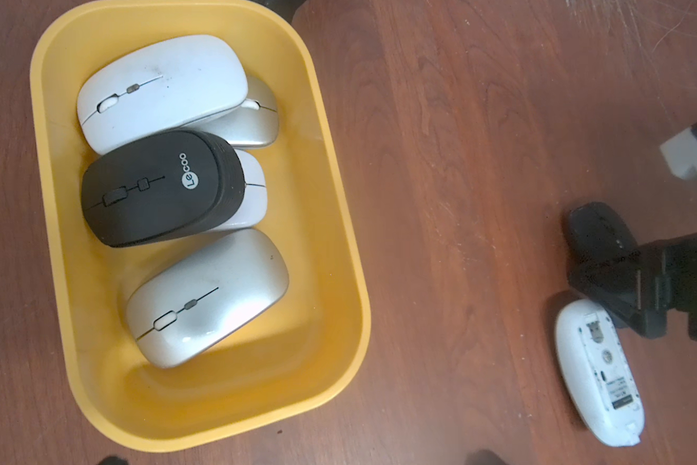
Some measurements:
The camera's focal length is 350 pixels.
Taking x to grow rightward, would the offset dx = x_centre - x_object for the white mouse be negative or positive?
negative
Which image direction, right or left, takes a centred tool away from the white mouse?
left
